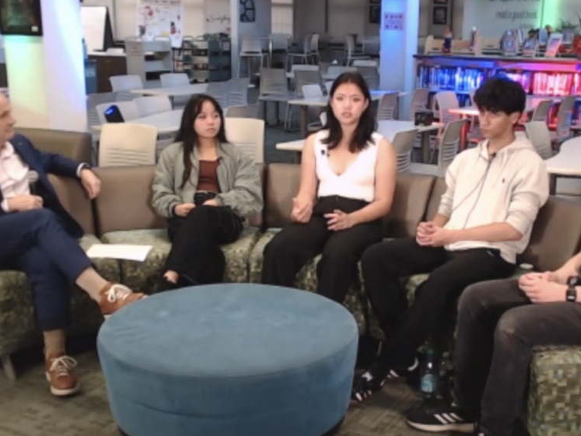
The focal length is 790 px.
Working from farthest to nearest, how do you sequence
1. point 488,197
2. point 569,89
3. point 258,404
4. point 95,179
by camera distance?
point 569,89
point 95,179
point 488,197
point 258,404

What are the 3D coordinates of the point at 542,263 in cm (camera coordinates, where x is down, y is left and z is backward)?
(20, -113, -347)

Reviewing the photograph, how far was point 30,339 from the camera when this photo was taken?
11.8ft

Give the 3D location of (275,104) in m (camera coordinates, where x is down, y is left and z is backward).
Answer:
(-1.80, 0.24, -12.63)

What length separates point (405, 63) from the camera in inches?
427

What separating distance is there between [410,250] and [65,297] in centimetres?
152

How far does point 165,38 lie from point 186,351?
1681 cm

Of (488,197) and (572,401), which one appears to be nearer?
(572,401)

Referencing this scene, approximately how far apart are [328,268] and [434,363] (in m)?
0.62

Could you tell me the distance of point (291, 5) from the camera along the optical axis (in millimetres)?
20812

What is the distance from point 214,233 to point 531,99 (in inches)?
230

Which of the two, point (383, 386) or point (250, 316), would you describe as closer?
point (250, 316)

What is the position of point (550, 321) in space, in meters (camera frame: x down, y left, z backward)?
(0.35, -0.89, -2.66)

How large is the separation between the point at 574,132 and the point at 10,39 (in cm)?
619

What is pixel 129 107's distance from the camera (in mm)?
6718

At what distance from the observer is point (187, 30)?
21663mm

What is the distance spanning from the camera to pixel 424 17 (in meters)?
19.1

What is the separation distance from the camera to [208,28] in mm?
20452

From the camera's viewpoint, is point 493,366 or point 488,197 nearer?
point 493,366

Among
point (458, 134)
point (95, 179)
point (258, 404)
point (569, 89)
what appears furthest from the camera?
point (569, 89)

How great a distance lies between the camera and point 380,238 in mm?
3736

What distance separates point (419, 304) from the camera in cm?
319

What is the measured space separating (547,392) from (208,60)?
49.6 feet
